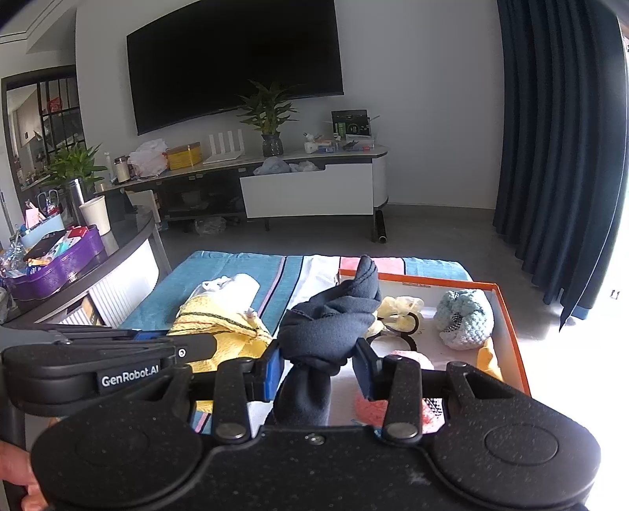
As far as I can tell, the light blue knitted ball @ (466, 318) is 0.288 m from the camera.
Between the surface at (102, 201) and the shallow box @ (515, 346), the more distant from the lens is the surface at (102, 201).
Between the dark blue knotted cloth @ (334, 315) and the surface at (185, 168), the one more in the foreground is the dark blue knotted cloth @ (334, 315).
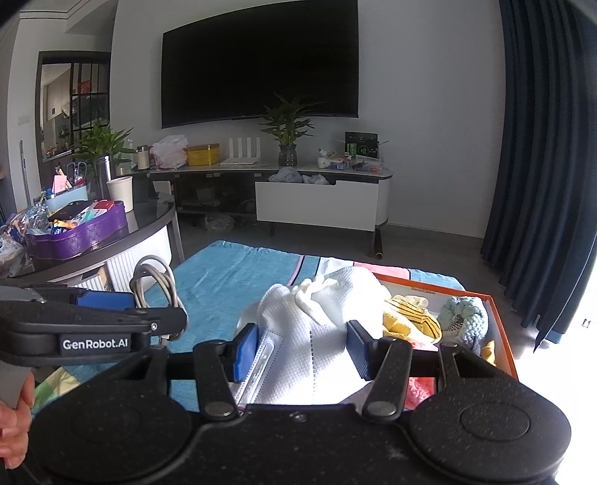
As far as I can tell, the surface at (428, 61) is 1.156 m from the camera.
Between the TV @ (261, 63) and the orange tray @ (500, 328), the more distant from the lens is the TV.
Between the surface at (224, 225) and the surface at (94, 82), the one more in the foreground is the surface at (224, 225).
